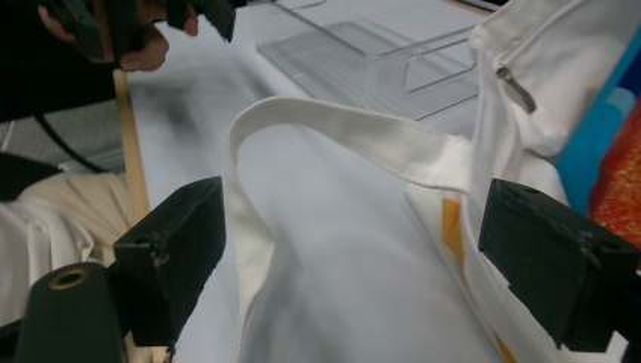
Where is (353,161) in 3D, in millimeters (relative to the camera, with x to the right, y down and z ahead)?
(27, -16, 270)

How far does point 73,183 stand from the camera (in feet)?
1.084

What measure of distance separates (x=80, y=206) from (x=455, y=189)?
0.335m

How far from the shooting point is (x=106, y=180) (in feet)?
1.094

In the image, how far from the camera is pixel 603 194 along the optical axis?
0.569 ft

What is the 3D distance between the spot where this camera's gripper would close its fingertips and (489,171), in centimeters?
7.0

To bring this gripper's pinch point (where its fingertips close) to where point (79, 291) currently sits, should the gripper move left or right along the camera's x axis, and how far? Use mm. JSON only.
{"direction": "left", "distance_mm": 50}

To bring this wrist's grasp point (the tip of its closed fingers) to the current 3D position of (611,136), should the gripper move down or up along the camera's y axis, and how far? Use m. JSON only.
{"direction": "up", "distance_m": 0.030}

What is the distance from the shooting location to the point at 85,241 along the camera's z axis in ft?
0.951

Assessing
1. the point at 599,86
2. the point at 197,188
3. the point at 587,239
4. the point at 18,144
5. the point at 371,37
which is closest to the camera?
the point at 587,239

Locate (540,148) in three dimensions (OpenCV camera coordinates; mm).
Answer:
(135, -20, 200)

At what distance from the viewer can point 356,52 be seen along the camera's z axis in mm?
238

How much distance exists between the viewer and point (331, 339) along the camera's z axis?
170 millimetres

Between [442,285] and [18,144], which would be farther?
[18,144]

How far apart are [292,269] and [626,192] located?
7.08 inches

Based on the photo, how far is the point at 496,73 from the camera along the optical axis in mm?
202

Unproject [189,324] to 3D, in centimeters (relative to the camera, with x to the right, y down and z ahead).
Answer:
(-7.2, 7.9, 18.1)

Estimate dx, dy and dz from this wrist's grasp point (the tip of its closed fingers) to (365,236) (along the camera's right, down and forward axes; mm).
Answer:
(21, 30, 103)

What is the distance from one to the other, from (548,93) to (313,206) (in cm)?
17.1

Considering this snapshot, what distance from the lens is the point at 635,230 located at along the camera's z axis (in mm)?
159

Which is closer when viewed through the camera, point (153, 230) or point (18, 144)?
point (153, 230)

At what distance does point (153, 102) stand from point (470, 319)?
361mm

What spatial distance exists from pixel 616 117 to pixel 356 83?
164mm

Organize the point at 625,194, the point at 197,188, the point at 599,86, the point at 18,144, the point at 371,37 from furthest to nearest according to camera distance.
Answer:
the point at 18,144
the point at 371,37
the point at 599,86
the point at 625,194
the point at 197,188

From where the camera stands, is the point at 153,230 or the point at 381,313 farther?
the point at 381,313

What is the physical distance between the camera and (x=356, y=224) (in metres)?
0.223

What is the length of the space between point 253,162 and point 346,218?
99mm
